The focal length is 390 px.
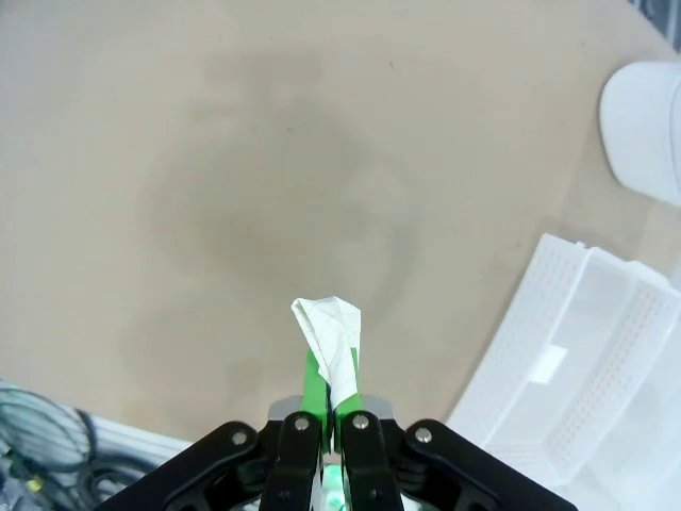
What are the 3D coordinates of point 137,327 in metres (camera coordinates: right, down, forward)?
(-0.177, 0.055, 0.302)

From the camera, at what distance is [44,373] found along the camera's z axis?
0.30 m

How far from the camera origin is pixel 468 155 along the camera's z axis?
0.29 m

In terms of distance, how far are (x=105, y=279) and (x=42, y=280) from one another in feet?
0.23

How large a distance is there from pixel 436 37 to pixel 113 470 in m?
0.76

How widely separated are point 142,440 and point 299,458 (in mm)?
574

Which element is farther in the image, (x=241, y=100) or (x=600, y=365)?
(x=600, y=365)

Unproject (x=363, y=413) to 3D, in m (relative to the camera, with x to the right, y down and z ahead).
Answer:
(0.007, 0.043, 0.106)

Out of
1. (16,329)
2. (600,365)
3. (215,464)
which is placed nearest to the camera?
(215,464)

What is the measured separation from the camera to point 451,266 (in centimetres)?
32.8

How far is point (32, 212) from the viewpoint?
0.816 feet

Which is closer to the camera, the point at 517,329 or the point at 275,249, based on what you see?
the point at 275,249

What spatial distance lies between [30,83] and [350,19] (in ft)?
0.85

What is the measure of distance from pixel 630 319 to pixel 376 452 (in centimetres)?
44.8

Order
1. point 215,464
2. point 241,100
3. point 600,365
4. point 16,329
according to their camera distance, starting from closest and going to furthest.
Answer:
point 215,464 < point 241,100 < point 16,329 < point 600,365

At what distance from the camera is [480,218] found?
315mm

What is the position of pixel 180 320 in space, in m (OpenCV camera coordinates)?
(-0.136, 0.048, 0.306)

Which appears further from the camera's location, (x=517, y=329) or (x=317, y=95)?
(x=517, y=329)

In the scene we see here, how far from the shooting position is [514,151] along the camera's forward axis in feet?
0.97

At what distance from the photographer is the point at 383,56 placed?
0.26 metres

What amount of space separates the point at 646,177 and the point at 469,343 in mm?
240

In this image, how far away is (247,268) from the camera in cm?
29.9

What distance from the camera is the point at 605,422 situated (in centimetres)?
37.2
